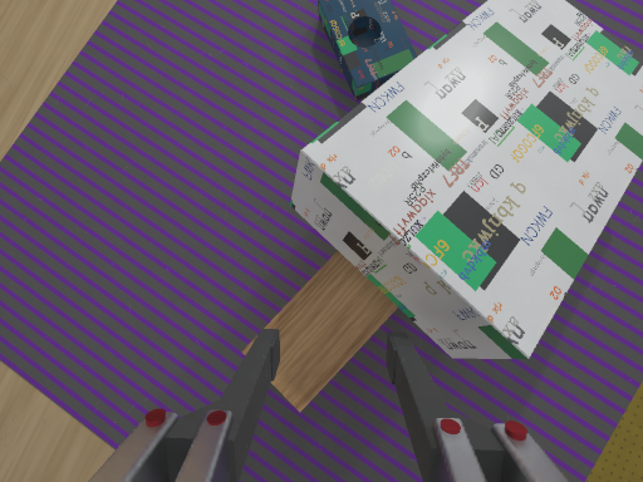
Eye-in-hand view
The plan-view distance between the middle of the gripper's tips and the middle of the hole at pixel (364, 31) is 18.9 centimetres.
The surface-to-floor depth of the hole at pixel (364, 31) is 1.0 centimetres.
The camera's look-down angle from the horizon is 83 deg.
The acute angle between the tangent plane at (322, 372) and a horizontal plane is 0 deg.
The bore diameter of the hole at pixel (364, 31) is 2.2 centimetres.
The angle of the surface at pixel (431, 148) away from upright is 71 deg.
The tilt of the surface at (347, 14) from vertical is 89 deg.
